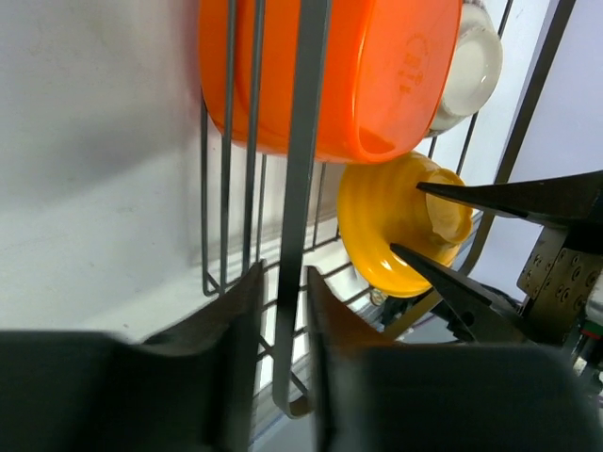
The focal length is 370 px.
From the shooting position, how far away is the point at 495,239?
0.785 m

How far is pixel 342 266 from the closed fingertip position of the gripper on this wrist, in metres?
0.242

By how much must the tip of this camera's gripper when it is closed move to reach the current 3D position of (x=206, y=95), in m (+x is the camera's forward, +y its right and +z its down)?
(0.023, -0.038, -0.080)

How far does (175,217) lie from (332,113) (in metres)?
0.122

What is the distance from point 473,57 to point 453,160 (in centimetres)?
30.8

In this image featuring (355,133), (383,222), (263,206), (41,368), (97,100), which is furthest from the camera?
(263,206)

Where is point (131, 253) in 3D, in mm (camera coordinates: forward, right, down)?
(207, -95, 14)

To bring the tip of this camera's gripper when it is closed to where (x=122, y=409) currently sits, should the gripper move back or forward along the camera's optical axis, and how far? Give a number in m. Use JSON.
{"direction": "back", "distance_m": 0.101}

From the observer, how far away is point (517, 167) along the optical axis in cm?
69.7

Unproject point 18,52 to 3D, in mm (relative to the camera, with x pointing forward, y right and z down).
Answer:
(139, -107, -67)

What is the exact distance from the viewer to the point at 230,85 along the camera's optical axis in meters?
0.156

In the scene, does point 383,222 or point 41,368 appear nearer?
point 41,368

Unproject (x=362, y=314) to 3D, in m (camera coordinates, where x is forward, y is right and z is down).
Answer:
(0.092, 0.016, 0.022)

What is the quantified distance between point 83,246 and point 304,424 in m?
0.396

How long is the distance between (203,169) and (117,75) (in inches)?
2.67

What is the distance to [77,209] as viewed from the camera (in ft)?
0.580

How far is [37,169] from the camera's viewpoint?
15.8 centimetres

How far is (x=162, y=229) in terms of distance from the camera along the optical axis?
215 mm

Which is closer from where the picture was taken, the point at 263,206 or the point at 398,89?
the point at 398,89

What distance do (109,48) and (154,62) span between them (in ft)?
0.069

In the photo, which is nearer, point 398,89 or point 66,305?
point 398,89

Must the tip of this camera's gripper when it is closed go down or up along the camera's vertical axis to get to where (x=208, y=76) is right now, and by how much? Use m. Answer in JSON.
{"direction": "up", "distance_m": 0.086}

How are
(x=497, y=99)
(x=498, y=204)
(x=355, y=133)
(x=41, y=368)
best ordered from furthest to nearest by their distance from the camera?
(x=497, y=99) → (x=498, y=204) → (x=355, y=133) → (x=41, y=368)

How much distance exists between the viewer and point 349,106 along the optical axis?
5.40 inches

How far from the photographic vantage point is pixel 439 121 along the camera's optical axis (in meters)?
0.240

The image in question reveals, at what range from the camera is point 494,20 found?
43.4 centimetres

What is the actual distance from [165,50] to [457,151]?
43.3cm
